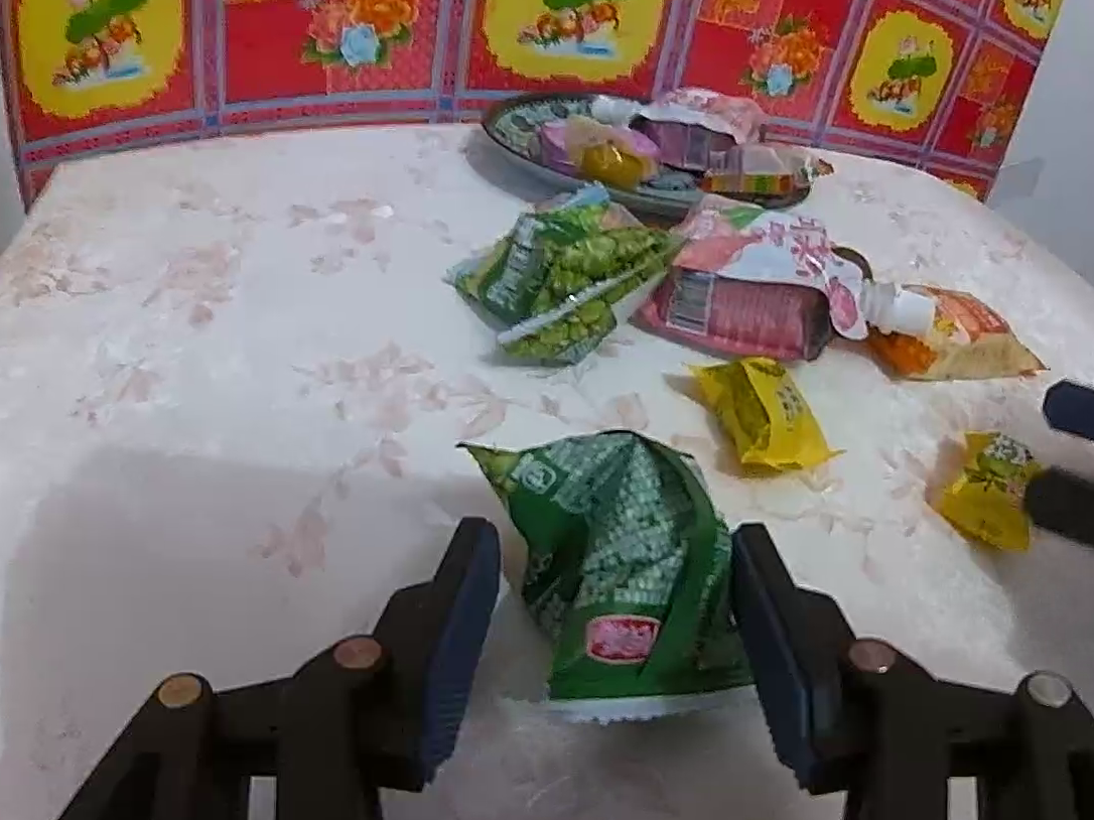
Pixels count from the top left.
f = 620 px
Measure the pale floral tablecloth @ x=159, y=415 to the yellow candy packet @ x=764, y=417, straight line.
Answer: 16.4 centimeters
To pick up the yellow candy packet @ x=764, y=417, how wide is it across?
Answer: 2.6 centimeters
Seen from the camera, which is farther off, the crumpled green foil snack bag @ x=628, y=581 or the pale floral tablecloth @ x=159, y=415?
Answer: the pale floral tablecloth
